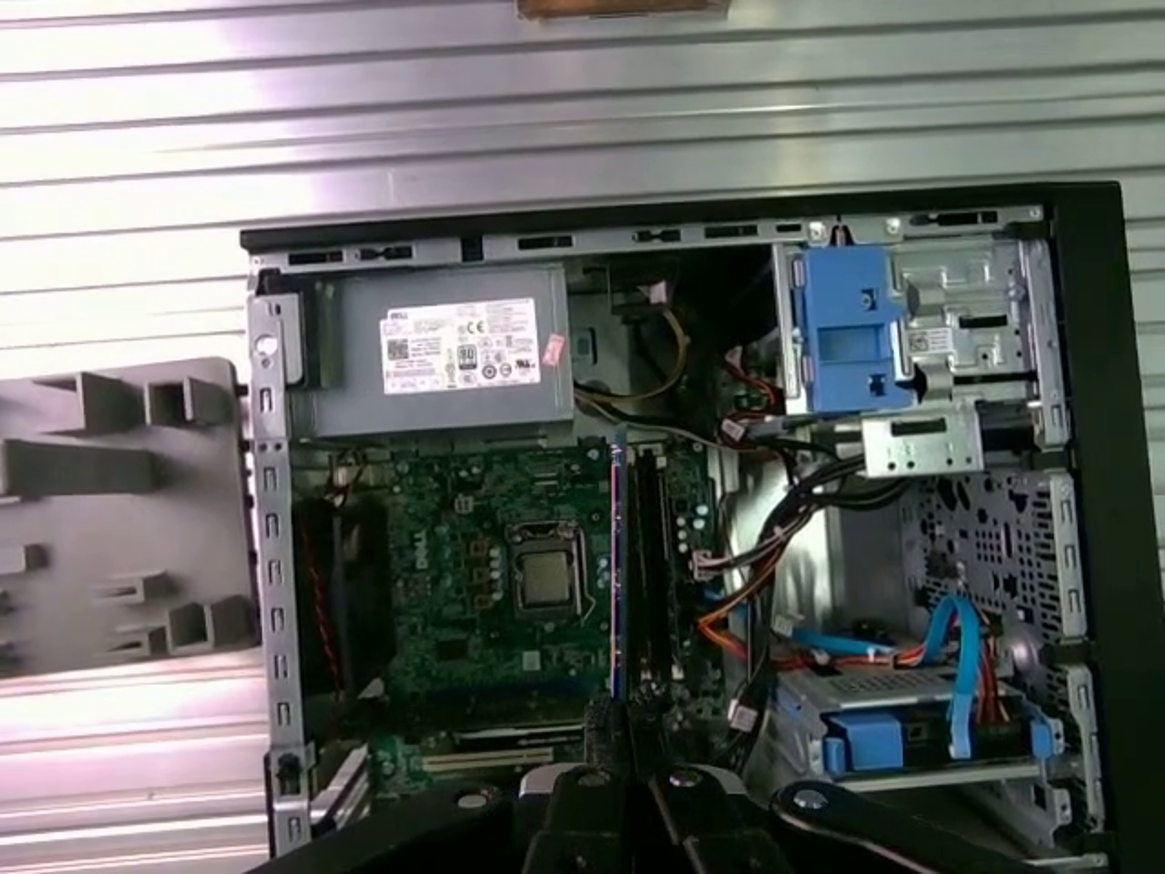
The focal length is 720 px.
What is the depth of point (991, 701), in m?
0.356
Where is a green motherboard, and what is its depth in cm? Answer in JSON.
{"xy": [457, 548], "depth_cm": 49.5}
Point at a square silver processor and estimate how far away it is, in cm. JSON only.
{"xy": [543, 579], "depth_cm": 49.1}
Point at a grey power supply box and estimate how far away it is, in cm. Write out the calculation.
Location: (439, 365)
Edge pixels: (309, 357), (566, 342)
Apparent span = √((566 - 309)² + (357 - 342)²) = 257 px
Actual span ≈ 12.6 cm
Distance = focal length × actual span / apparent span = 720 × 12.6 / 257 = 35.3 cm
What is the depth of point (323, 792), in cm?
40.3
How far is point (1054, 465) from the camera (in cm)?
35.6
